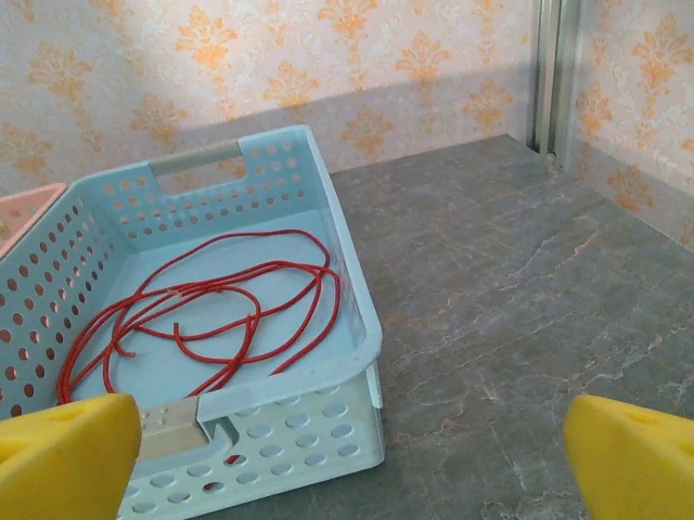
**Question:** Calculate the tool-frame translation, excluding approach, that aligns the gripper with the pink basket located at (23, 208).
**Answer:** Shift 27.7cm left and 4.6cm down.

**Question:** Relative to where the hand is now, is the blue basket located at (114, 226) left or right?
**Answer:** Should be left.

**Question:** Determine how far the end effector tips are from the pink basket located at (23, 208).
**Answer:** The pink basket located at (23, 208) is 38.8cm away.

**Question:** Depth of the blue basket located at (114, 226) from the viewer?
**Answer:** Estimated at 38.5cm.

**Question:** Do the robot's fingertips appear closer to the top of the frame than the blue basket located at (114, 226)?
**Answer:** No.

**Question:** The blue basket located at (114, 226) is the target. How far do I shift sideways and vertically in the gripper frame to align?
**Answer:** Shift 21.7cm left and 7.2cm down.

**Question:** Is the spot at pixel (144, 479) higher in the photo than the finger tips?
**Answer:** No.

